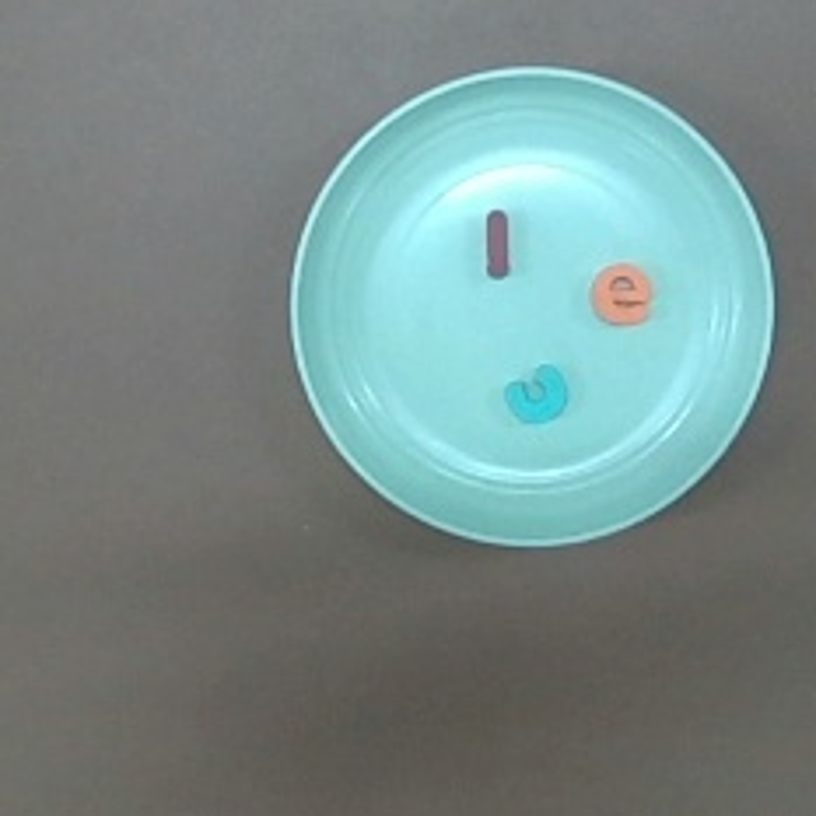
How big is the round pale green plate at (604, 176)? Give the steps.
Real size ≈ 19.7 cm
Edge pixels: (292, 308), (772, 308)
Size in pixels = 772 - 292 = 480 px
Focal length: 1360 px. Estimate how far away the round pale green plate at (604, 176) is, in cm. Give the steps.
Distance = focal length × real size / size in pixels = 1360 × 19.7 / 480 = 55.8 cm
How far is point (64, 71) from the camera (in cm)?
57.6
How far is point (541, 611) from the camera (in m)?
0.598
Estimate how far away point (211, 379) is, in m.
0.590
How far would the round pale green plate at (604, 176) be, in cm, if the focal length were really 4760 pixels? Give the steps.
Distance = focal length × real size / size in pixels = 4760 × 19.7 / 480 = 195.4 cm
